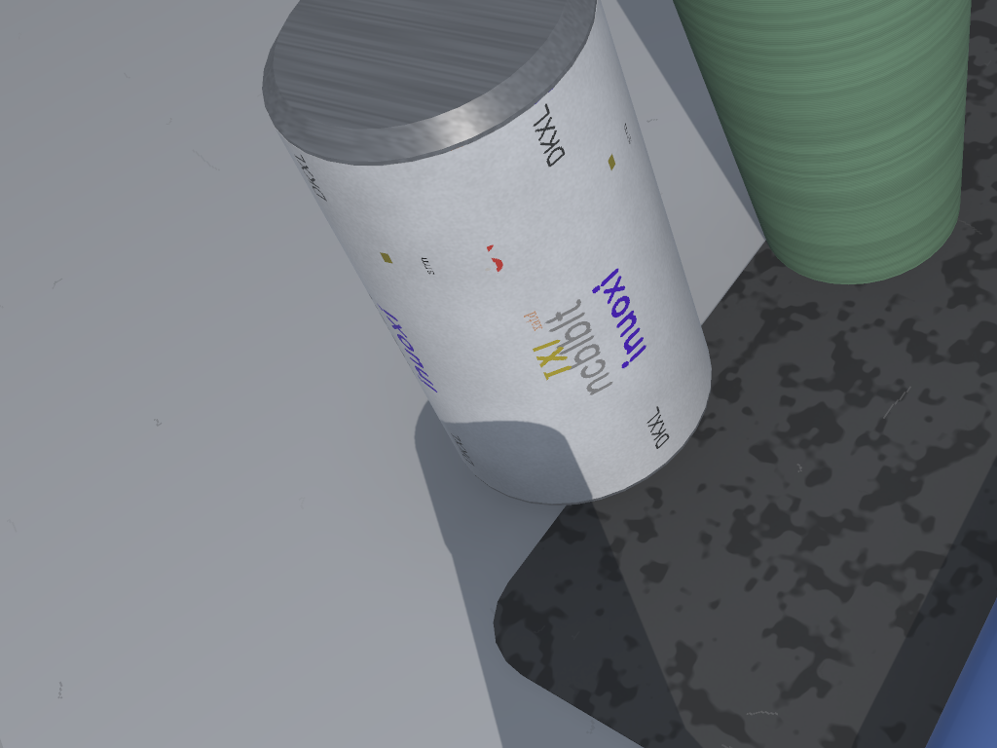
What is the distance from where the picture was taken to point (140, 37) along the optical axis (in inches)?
20.64

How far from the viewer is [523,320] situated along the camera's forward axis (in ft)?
0.957

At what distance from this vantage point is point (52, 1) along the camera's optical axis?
0.557 metres

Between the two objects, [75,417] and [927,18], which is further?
[75,417]

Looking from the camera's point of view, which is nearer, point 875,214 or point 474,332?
point 474,332

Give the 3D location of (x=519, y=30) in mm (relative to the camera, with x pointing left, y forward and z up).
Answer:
(-4, 263, 61)

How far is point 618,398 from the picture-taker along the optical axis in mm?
318

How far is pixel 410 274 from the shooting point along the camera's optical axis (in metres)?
0.284

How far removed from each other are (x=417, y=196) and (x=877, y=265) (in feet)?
0.457

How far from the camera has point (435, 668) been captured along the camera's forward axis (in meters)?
0.333

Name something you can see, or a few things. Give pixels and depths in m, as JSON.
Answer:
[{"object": "can", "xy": [501, 229], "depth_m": 0.273}]

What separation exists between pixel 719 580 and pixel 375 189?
12.1 centimetres

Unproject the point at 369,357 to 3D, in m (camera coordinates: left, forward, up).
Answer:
(0.035, 0.397, 0.004)

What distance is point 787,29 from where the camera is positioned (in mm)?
292

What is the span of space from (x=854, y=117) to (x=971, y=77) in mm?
98

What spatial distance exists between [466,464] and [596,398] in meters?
0.053

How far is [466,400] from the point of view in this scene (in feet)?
1.042

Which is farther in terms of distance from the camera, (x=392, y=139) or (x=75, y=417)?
(x=75, y=417)
